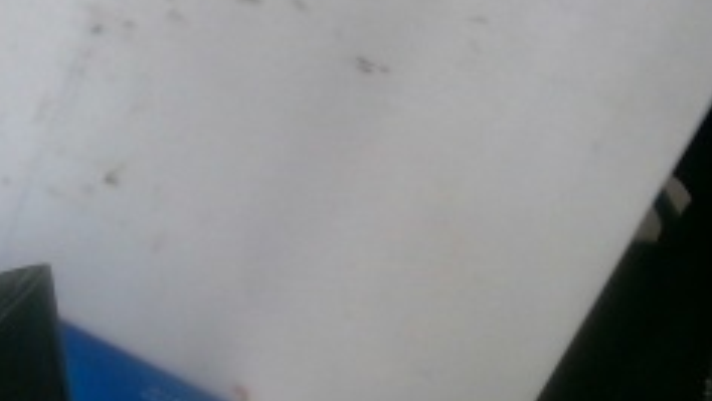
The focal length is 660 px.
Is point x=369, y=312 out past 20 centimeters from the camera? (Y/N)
Y
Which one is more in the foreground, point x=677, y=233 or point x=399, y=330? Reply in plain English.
Of point x=677, y=233 and point x=399, y=330, the one in front from the camera's view is point x=399, y=330.
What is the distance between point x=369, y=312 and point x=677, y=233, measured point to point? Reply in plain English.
The 3D distance between point x=369, y=312 and point x=677, y=233 comes to 30.3 centimeters.
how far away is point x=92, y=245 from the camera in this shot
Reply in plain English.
The camera sees point x=92, y=245 at a depth of 34.6 centimeters.
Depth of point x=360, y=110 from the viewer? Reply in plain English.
Relative to the camera, point x=360, y=110 sits at a depth of 33.9 centimeters.
